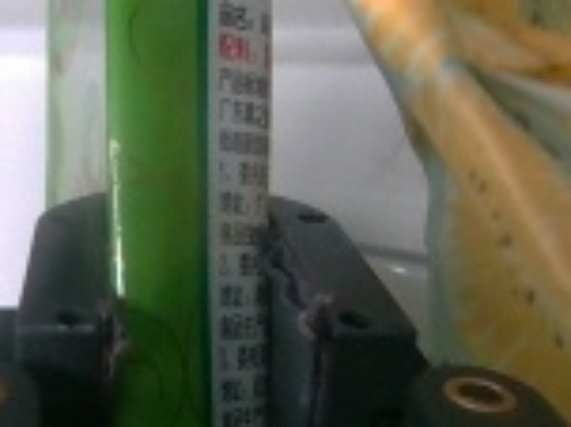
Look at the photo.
Q1. Q: distance between the spot at pixel x=213, y=69 and the spot at pixel x=493, y=88 in centimeters? Digits only.
A1. 3.1

Q2. the depth at the spot at pixel x=493, y=88 in centimeters? Digits only.
A2. 9.7

Q3. Give me the difference in range between the spot at pixel x=17, y=81 and the spot at pixel x=35, y=338, the first being farther. (Unit: centimeters) Digits only.
A3. 22.3

Q4. What depth does the camera see the spot at pixel x=213, y=69 at in centimeters? Digits only.
A4. 8.6

Q5. what is distance of the spot at pixel x=190, y=375 to the camera
(Unit: centimeters) Digits only.
A5. 8.4

